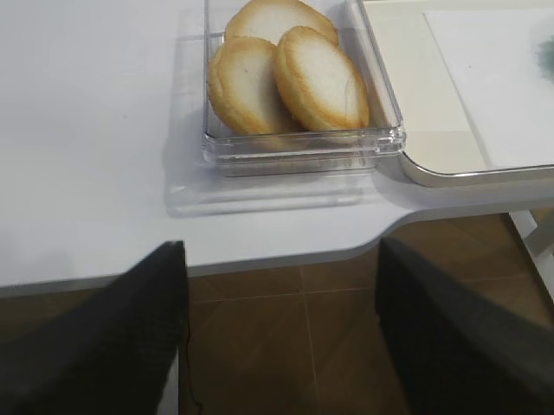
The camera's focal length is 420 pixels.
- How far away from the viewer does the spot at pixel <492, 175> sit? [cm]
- Its depth is about 29.4 cm.
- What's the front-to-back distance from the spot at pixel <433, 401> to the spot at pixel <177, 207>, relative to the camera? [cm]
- 22.0 cm farther.
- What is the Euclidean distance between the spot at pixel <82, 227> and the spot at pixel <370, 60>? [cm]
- Estimated: 25.0 cm.
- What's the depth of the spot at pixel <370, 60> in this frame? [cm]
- 34.3 cm.
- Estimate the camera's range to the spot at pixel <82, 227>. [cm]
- 29.1 cm.
